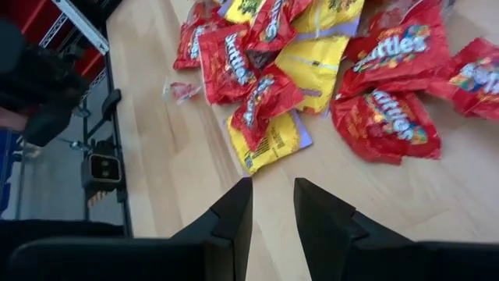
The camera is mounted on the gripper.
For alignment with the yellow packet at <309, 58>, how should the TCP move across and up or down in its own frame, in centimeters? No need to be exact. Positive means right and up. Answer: [4, 5]
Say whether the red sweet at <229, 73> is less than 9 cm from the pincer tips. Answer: Nope.
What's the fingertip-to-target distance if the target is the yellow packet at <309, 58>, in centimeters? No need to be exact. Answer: 16
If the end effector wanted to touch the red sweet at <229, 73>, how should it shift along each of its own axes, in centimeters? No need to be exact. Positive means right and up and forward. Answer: [-3, 3, 19]
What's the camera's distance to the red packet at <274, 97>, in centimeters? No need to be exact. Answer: 23
